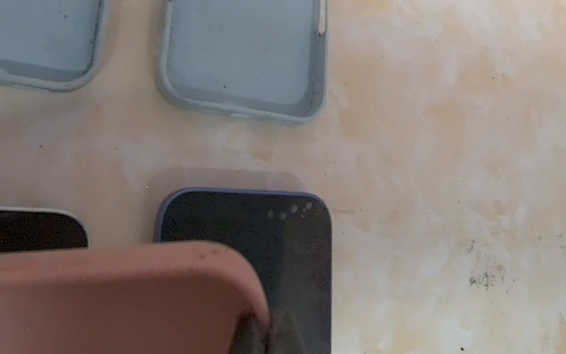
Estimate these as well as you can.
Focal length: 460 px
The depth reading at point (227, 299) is 0.098 m.
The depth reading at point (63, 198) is 0.161 m.
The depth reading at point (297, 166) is 0.205 m.
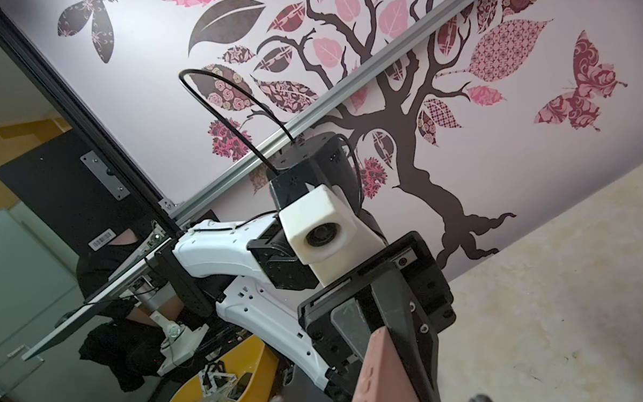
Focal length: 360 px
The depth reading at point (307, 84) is 0.727 m.
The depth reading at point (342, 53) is 0.702 m.
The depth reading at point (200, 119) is 0.771 m.
